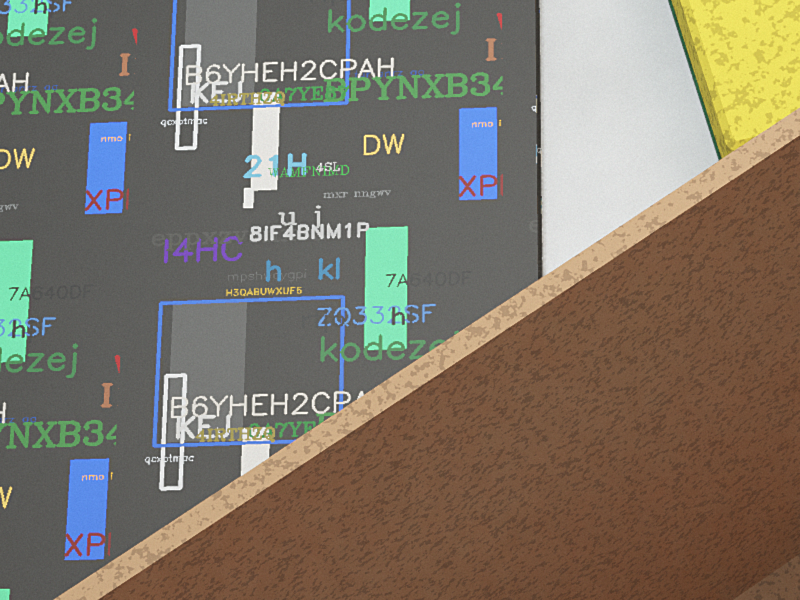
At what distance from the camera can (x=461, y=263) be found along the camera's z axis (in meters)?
0.914

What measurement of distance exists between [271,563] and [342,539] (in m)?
0.019

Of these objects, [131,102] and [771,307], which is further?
[131,102]

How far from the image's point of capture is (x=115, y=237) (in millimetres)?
928

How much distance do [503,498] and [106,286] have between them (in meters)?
0.207

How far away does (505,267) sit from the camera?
2.993 feet

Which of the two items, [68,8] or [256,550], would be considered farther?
[68,8]

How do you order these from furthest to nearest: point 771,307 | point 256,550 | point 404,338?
point 404,338
point 771,307
point 256,550

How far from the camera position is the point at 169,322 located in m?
0.914

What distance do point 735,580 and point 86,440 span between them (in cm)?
17.2

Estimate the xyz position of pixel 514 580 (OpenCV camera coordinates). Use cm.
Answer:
(2.6, 6.4, 78.6)

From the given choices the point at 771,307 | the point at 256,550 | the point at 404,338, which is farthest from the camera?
the point at 404,338

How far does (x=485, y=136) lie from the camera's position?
0.931 m

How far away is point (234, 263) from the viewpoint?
3.020 feet

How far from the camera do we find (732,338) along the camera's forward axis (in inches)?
29.75

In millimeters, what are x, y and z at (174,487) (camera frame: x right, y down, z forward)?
(-58, 48, 892)

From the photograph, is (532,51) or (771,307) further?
(532,51)

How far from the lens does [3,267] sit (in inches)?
36.48

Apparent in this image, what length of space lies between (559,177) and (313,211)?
0.237 feet

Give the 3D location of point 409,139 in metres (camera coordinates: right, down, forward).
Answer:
(0.003, -0.043, 0.933)

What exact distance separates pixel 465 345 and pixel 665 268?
5.0 centimetres

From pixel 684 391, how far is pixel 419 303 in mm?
160

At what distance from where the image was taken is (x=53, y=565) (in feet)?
2.903
